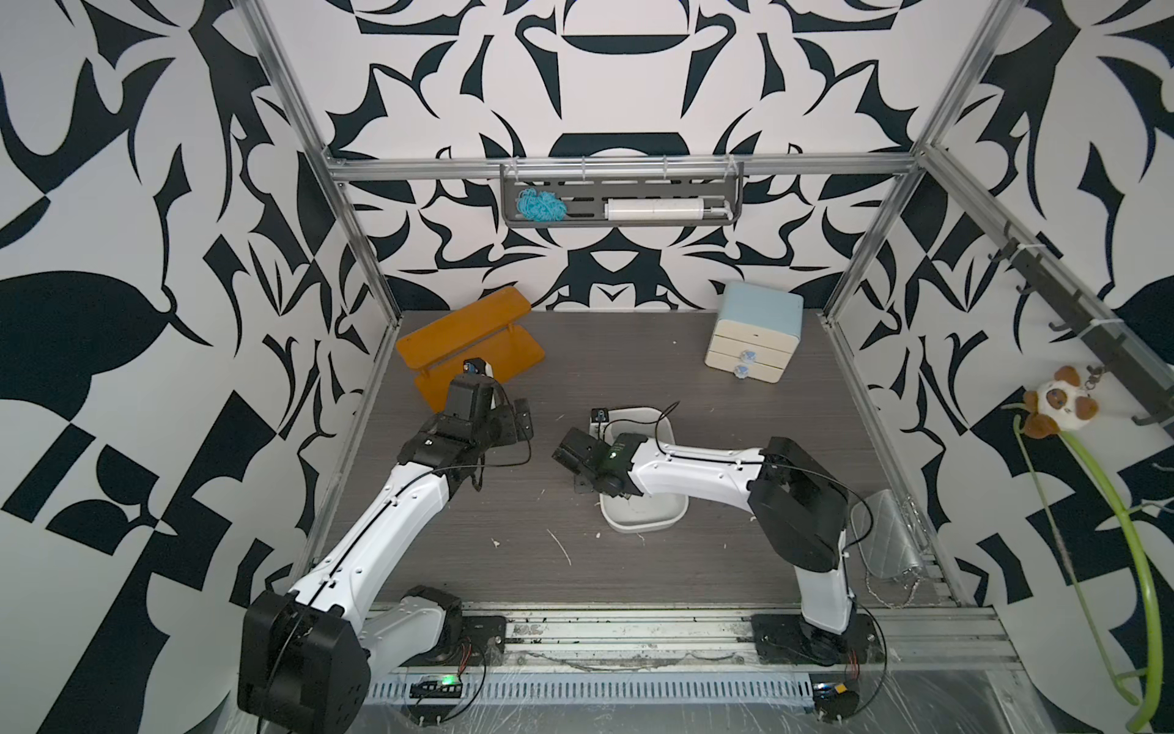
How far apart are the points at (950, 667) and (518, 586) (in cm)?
70.3
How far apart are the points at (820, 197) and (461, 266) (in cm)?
84.6
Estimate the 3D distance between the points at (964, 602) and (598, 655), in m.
0.665
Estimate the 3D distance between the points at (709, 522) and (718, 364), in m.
0.362
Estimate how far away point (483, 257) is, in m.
1.127
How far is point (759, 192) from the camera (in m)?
1.000
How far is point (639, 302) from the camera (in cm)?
123.9
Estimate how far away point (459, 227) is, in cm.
106.7
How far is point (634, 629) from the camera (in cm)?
76.5
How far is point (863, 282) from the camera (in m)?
1.144
